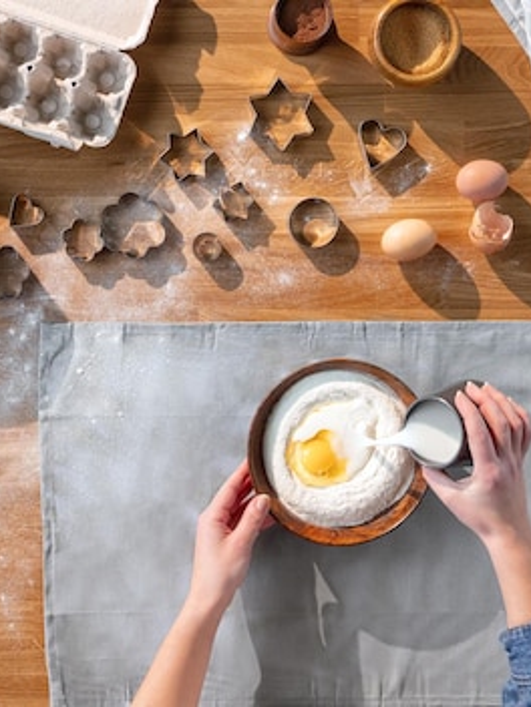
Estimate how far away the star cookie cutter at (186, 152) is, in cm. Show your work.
Edge pixels: (161, 154), (214, 154)
Physical size parallel to the image plane ≈ 6.8 cm
Apparent size = 214 - 161 = 53 px
Focal length ≈ 930 px
Distance from the camera = focal length × physical size / apparent size = 930 × 6.8 / 53 = 119.3 cm
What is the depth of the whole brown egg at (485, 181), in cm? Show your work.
Edge pixels: (454, 180), (509, 180)
Physical size parallel to the image plane ≈ 6.7 cm
Apparent size = 509 - 454 = 55 px
Distance from the camera = focal length × physical size / apparent size = 930 × 6.7 / 55 = 113.3 cm
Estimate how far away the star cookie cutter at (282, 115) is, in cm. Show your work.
Edge pixels: (271, 85), (311, 136)
Physical size parallel to the image plane ≈ 8.3 cm
Apparent size = √((311 - 271)² + (136 - 85)²) = 65 px
Distance from the camera = focal length × physical size / apparent size = 930 × 8.3 / 65 = 118.8 cm
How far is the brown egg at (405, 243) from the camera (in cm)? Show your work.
Edge pixels: (380, 240), (437, 240)
Physical size parallel to the image plane ≈ 7.1 cm
Apparent size = 437 - 380 = 57 px
Distance from the camera = focal length × physical size / apparent size = 930 × 7.1 / 57 = 115.8 cm
